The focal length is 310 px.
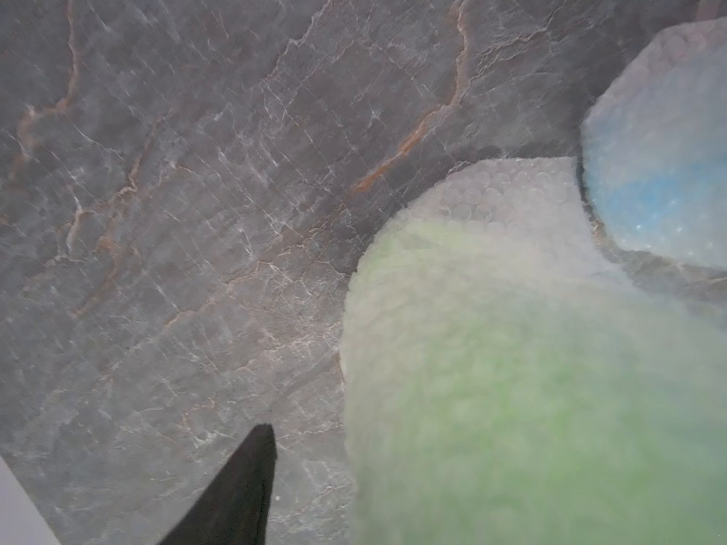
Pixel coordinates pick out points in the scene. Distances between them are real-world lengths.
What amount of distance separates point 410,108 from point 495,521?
0.181 metres

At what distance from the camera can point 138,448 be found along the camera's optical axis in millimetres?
256

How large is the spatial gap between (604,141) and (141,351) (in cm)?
33.7

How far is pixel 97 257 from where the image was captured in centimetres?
21.8

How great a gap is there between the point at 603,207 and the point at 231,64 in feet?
0.762

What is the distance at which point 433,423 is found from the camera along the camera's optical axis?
8.3 cm

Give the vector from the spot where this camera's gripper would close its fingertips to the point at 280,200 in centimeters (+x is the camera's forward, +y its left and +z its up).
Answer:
(10.3, 5.0, 9.4)

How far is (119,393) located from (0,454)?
6.30 inches

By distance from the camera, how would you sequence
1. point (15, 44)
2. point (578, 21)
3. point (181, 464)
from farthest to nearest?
point (181, 464), point (15, 44), point (578, 21)

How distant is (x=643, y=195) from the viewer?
0.164m

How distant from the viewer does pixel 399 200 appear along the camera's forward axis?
0.636ft

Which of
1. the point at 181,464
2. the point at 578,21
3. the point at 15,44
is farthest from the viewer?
the point at 181,464

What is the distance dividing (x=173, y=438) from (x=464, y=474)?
269 mm

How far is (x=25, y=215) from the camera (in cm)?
21.5

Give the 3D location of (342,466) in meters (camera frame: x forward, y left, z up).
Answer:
(0.243, 0.017, -0.144)

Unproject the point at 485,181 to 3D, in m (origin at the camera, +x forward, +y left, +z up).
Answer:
(0.185, -0.072, 0.050)

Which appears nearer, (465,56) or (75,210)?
(465,56)

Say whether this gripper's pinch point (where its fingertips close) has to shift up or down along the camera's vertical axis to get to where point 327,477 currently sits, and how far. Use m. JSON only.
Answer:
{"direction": "down", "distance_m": 0.105}

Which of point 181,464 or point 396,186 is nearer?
point 396,186

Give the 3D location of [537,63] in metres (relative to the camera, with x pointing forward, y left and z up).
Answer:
(0.172, -0.095, 0.107)

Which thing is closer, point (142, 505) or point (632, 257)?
point (632, 257)

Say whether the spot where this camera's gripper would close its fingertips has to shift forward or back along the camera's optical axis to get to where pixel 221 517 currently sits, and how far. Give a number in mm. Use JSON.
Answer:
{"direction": "back", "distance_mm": 35}

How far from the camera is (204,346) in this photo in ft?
0.749

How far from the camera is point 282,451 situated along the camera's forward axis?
9.62 inches

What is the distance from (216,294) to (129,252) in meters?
0.071

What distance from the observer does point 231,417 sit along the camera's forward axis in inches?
9.47

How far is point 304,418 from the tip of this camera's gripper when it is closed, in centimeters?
15.6
